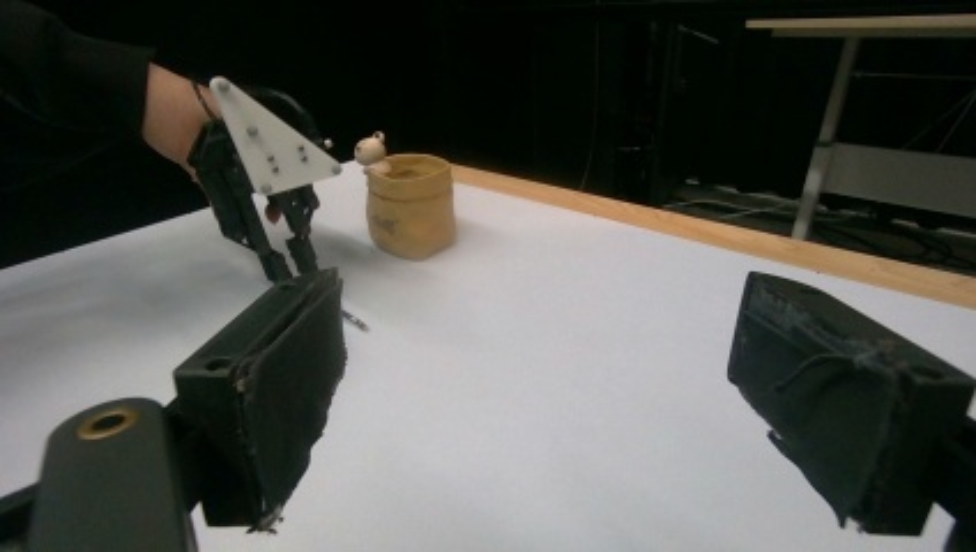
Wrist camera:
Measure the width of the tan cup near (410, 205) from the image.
76 mm
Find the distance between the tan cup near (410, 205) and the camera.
423 mm
